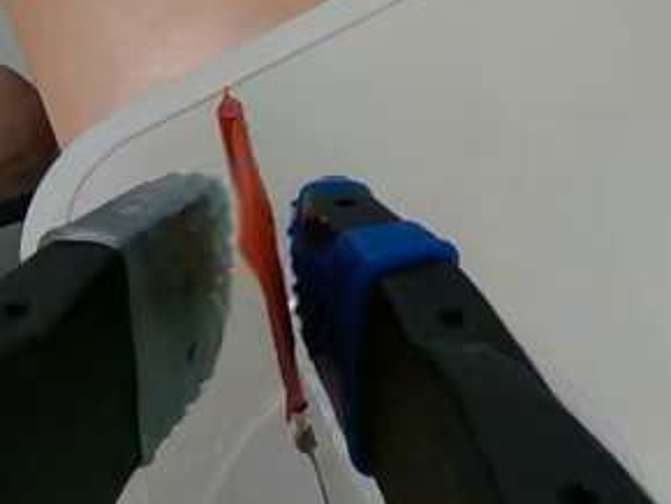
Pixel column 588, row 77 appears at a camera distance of 33 cm.
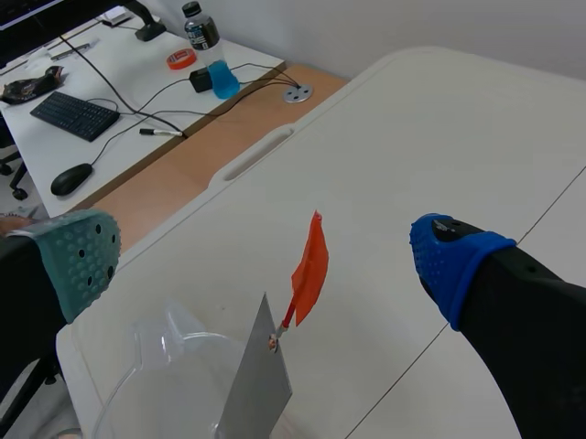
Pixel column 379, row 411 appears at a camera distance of 23 cm.
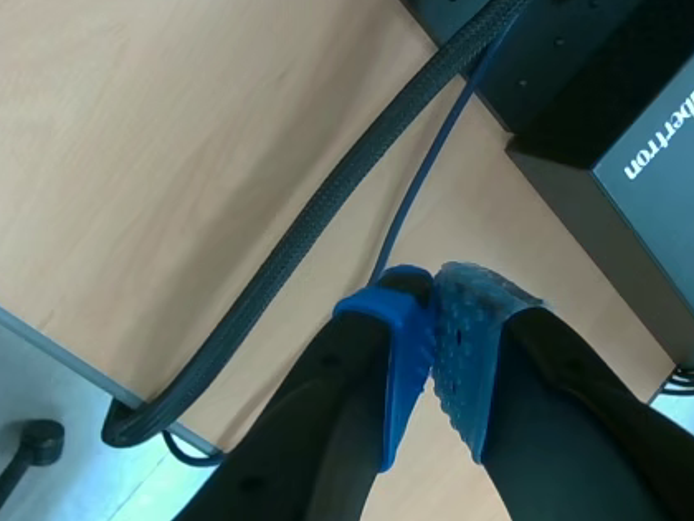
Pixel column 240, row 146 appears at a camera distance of 32 cm.
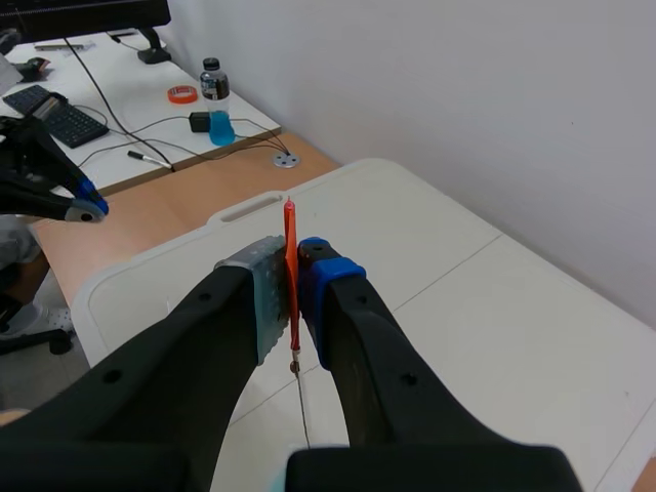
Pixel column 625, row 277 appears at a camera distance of 61 cm.
